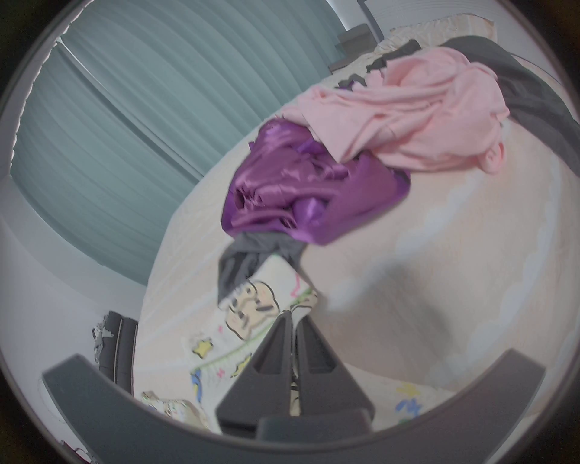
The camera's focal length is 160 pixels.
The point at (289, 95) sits 949 mm from the camera.
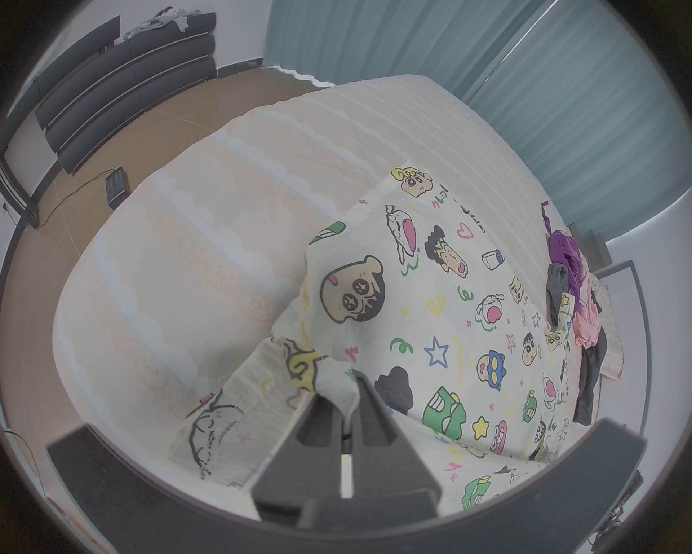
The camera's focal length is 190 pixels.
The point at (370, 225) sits 145 mm from the camera.
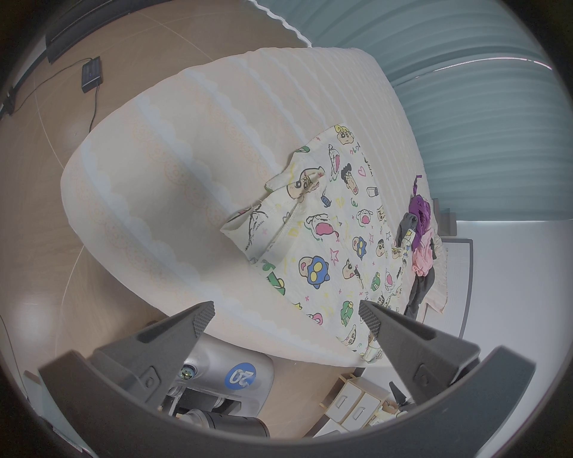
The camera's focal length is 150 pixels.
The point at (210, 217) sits 139 mm from the camera.
